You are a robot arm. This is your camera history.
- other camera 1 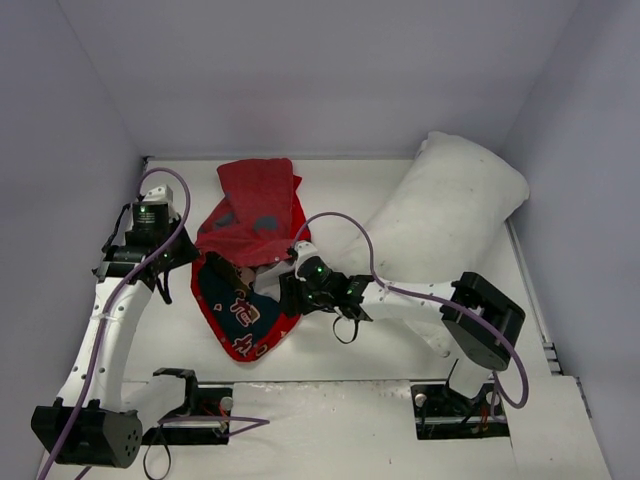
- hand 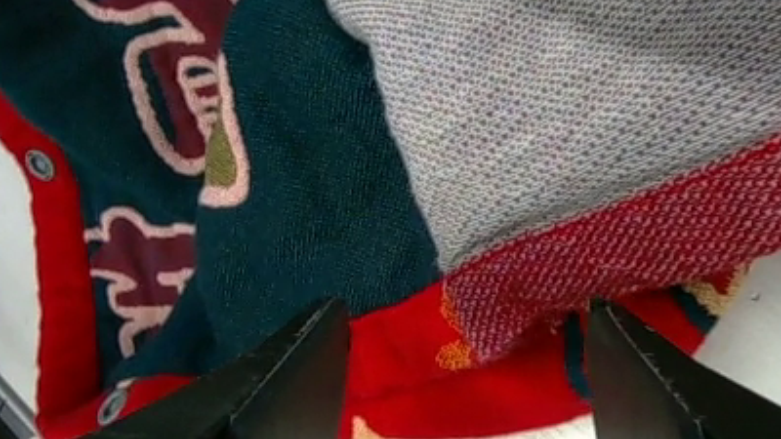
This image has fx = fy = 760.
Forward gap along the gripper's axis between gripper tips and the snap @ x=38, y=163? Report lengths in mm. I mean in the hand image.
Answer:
82
